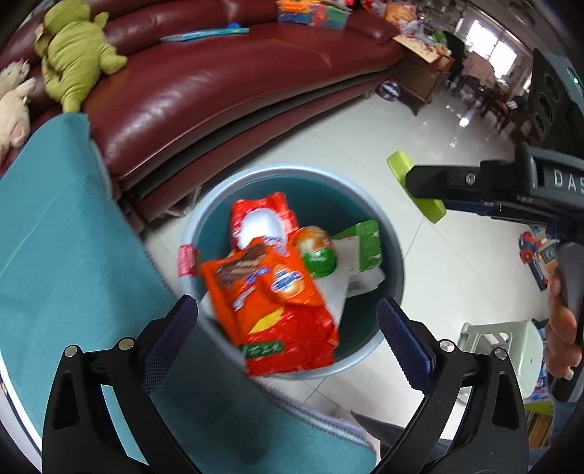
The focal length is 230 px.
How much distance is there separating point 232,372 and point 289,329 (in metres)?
0.066

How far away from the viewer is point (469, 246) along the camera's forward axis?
824mm

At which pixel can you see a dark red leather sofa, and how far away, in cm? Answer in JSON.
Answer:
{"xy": [219, 80], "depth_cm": 39.0}

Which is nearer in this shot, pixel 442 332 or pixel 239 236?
pixel 239 236

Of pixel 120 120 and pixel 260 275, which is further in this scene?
pixel 120 120

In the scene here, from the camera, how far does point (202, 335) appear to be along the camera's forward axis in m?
0.143

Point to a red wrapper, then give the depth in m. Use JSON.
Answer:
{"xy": [263, 215], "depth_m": 0.251}

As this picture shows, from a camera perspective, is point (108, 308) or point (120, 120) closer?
point (108, 308)

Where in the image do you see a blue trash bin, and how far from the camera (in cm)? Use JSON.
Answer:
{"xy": [396, 255], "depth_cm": 22.6}

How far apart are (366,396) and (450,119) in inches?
93.64

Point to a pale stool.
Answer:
(524, 358)

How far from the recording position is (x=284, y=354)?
0.165 m

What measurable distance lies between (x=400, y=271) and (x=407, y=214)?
734 millimetres

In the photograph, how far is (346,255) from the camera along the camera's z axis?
23.9cm

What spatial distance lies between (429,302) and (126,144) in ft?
3.226

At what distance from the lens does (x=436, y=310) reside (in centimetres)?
66.2

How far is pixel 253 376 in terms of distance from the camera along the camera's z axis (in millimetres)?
150

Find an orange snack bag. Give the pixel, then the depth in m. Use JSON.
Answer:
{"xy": [277, 303], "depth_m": 0.191}

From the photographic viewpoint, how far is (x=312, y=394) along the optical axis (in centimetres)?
50.5

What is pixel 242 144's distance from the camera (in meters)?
0.602

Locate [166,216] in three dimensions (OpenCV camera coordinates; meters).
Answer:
(-0.400, -0.070, 0.676)

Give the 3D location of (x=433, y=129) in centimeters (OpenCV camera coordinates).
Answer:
(112.4, -81.3, 128.2)
